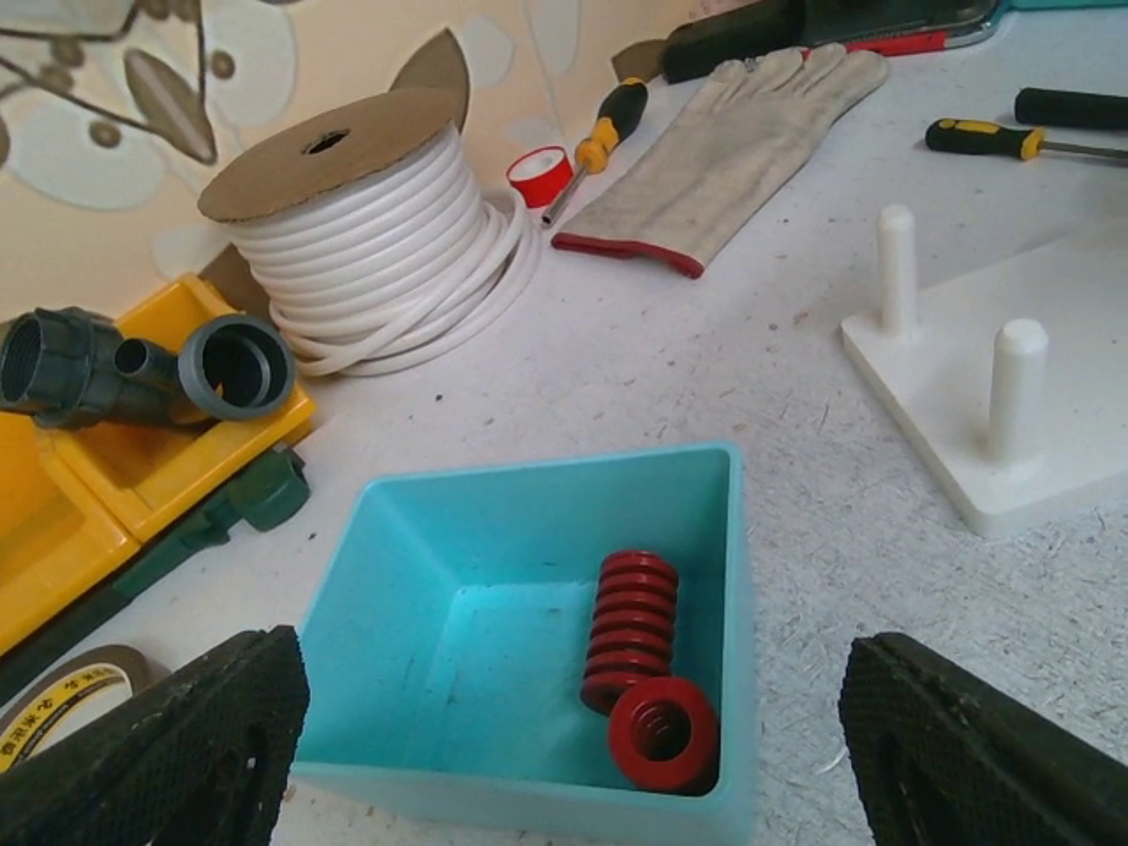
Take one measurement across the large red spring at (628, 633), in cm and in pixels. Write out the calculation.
Real size ≈ 2.8 cm
Endpoints: (593, 628), (673, 641)
Size in the image = √((673 − 593)² + (641 − 628)²) = 81 px
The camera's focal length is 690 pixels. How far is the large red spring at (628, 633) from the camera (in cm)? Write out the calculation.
Depth = focal length × real size ÷ size in the image = 690 × 2.8 ÷ 81 = 23.9 cm
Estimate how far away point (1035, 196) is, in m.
0.35
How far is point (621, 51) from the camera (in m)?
0.65
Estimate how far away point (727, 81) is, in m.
0.53
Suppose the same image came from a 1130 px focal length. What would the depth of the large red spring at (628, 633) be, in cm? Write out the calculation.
Depth = focal length × real size ÷ size in the image = 1130 × 2.8 ÷ 81 = 39.1 cm
